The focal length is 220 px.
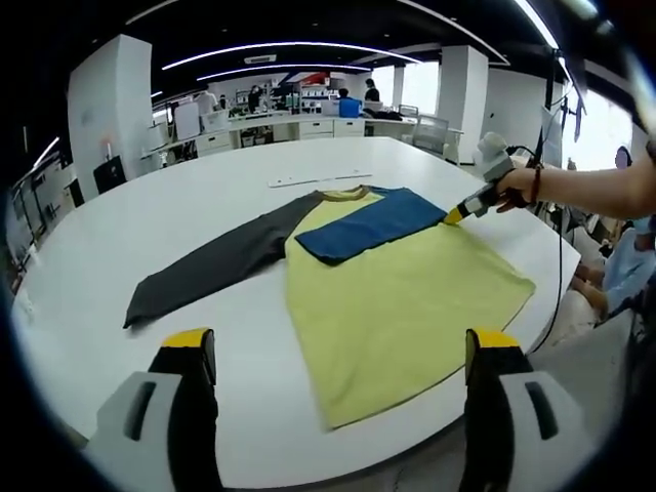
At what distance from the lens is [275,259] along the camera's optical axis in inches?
12.23

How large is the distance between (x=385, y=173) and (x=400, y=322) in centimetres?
50.4

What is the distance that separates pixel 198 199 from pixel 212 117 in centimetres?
191.5

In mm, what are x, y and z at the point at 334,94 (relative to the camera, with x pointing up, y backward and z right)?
(3795, -4708, -76)

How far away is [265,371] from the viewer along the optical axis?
0.581 feet

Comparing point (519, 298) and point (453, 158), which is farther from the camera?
point (453, 158)

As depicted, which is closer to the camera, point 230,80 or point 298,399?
point 298,399

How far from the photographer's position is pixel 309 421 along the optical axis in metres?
0.14

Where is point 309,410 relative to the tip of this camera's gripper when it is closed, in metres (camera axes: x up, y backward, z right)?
(-0.101, -0.024, -0.023)

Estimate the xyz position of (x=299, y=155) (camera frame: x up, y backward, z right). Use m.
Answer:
(0.330, -0.783, -0.146)

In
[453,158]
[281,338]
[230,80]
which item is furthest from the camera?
[230,80]

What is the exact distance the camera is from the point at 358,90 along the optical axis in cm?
583.4

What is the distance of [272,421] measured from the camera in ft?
0.44

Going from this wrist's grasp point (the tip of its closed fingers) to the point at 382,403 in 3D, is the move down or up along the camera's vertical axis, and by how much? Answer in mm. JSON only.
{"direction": "down", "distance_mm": 98}

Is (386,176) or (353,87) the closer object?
(386,176)

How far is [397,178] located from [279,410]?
23.95 inches

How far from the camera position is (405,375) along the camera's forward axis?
0.575ft

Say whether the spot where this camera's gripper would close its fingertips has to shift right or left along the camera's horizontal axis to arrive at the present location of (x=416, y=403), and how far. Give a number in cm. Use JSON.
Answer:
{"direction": "right", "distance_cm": 7.7}

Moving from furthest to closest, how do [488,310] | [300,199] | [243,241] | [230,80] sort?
[230,80] → [300,199] → [243,241] → [488,310]

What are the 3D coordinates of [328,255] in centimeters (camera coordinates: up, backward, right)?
(-2.1, -30.9, -1.3)

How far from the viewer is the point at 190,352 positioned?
2.75 inches

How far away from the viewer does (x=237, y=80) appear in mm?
4851

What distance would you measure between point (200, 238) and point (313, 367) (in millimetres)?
314

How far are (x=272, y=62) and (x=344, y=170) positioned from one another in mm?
6862

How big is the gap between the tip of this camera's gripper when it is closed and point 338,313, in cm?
11.9

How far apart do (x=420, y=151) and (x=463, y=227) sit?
2.316 ft

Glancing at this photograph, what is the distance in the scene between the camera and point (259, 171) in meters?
0.63
